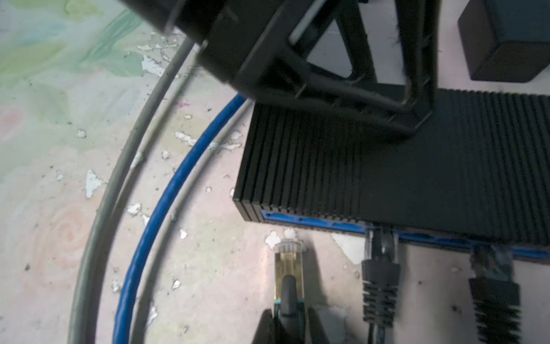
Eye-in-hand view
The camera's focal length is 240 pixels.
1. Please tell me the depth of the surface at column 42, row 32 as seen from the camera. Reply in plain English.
The depth is 7.8 inches.
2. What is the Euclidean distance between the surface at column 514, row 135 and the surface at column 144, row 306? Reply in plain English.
7.1 inches or so.
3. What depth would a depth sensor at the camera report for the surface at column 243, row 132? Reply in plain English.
Maybe 5.6 inches.
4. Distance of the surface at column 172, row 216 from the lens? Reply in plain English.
The camera is 5.0 inches from the surface at column 172, row 216.
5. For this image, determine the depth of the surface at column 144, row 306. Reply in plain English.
I'd estimate 4.3 inches.
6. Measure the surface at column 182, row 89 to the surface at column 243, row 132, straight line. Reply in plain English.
roughly 2.1 inches
